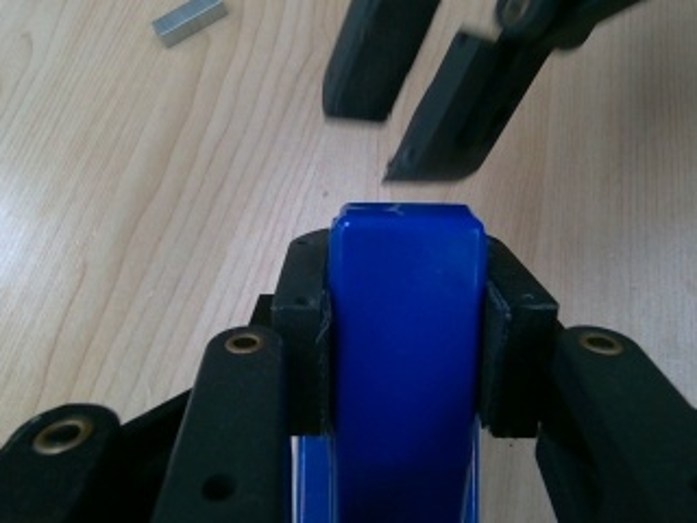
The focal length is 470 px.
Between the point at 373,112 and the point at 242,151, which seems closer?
the point at 373,112

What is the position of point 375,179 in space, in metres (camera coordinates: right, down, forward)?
(0.011, -0.033, 0.194)

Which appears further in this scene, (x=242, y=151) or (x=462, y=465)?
(x=242, y=151)

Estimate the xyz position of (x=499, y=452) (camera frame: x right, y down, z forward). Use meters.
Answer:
(0.048, 0.061, 0.150)

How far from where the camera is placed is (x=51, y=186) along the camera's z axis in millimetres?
211

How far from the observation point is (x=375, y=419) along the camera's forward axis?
0.259ft

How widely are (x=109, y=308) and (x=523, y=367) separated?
0.540 ft

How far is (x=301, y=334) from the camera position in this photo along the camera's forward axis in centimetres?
7.4

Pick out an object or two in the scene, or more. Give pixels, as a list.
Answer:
- staple strip [188,22]

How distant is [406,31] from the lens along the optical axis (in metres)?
0.13

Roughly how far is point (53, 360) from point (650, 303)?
0.22 meters

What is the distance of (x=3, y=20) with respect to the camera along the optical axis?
0.26m

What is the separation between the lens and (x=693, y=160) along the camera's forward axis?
18.1cm

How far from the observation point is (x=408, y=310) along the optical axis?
0.249ft

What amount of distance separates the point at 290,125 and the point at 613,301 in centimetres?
14.6

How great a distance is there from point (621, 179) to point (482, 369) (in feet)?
0.46

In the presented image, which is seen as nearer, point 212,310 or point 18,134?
point 212,310

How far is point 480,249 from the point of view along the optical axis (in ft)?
0.25
